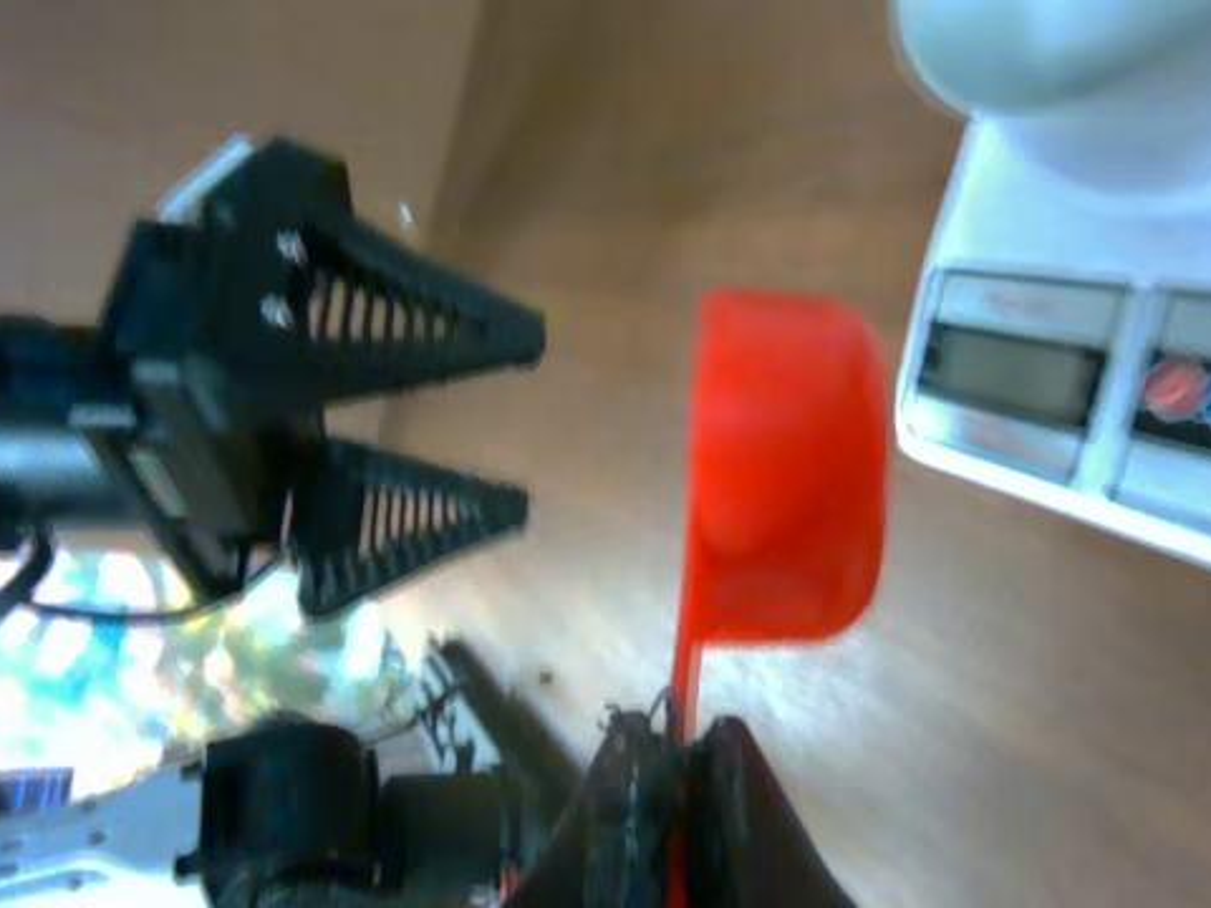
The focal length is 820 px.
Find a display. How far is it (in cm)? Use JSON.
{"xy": [1017, 377], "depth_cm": 24.1}
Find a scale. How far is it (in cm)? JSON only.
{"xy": [1209, 351], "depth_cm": 19.6}
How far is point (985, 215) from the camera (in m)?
0.254
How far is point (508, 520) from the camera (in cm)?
28.8
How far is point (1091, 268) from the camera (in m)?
0.224
